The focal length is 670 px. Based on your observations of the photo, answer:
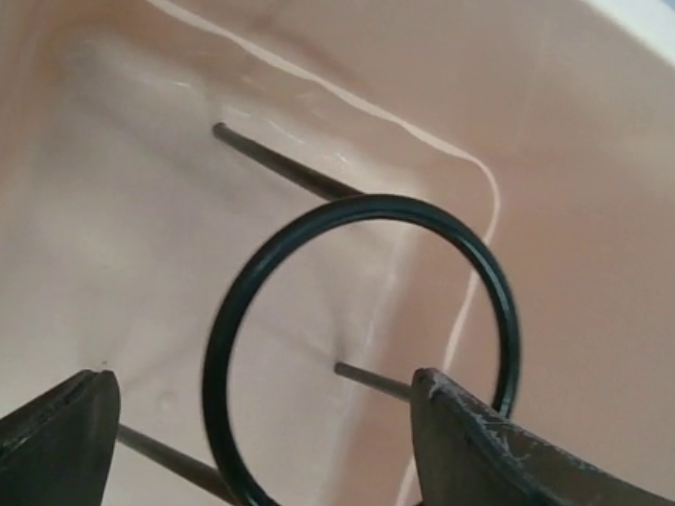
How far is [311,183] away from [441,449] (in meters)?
0.168

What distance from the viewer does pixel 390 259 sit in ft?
0.982

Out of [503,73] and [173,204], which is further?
[173,204]

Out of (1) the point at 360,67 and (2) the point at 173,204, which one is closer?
(1) the point at 360,67

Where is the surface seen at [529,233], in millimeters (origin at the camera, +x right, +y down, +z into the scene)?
(73, -7, 260)

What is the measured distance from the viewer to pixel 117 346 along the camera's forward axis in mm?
245

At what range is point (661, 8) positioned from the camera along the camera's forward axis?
0.158 m

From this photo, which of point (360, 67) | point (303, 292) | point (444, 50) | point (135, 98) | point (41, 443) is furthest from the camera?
point (303, 292)

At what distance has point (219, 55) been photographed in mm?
232

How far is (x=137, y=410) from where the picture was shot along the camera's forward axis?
250 millimetres

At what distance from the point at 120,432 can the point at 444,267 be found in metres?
0.149

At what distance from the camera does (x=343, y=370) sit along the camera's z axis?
11.46 inches

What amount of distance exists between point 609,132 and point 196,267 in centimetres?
15.2

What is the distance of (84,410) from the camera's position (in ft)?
0.392

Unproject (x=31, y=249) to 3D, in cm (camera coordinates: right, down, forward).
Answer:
(-10.8, -0.1, 22.8)

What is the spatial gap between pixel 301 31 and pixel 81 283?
118mm

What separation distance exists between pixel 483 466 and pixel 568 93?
0.130 metres

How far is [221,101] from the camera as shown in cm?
25.6

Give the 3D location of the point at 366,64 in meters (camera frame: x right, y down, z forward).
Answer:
(0.009, -0.059, 0.213)

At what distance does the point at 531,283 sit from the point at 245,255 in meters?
0.110

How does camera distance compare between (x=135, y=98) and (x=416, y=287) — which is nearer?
(x=135, y=98)

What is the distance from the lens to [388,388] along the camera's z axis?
11.62 inches

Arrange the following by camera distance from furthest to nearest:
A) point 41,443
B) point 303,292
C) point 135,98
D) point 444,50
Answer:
point 303,292, point 135,98, point 444,50, point 41,443
